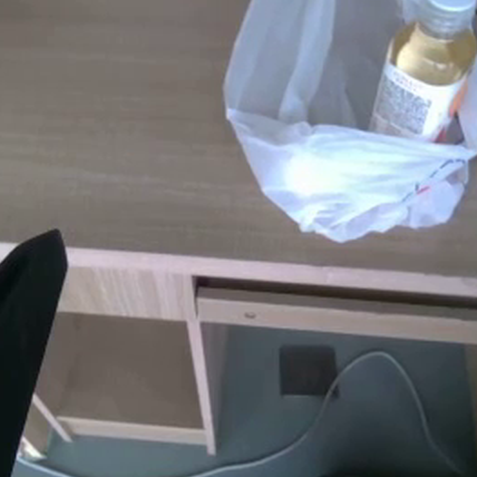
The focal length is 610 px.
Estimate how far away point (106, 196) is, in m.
0.543
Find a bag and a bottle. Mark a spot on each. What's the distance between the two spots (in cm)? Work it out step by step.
Bag: pixel (358, 182), depth ≈ 47.1 cm
Bottle: pixel (430, 55), depth ≈ 44.4 cm
Difference in the image plane ≈ 10.2 cm
Depth difference = 47.1 − 44.4 = 2.7 cm
Straight-line distance = √(difference in the image plane² + depth difference²) = √(10.2² + 2.7²) = 10.6 cm
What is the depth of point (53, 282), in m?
0.123
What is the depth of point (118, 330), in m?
1.128
